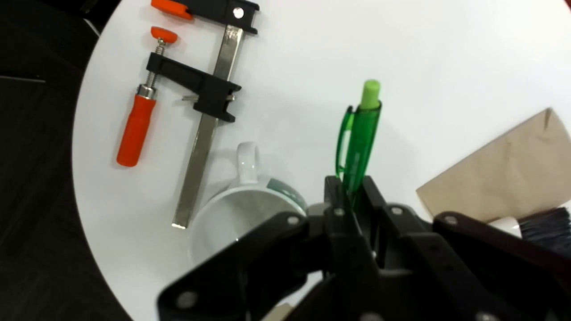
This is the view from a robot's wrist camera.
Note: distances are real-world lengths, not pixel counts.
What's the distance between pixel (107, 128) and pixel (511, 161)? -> 44.9 cm
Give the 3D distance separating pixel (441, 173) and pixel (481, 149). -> 4.8 cm
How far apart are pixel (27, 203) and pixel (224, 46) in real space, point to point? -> 121.3 cm
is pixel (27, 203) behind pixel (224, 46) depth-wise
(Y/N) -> Y
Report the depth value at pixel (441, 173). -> 36.8 cm
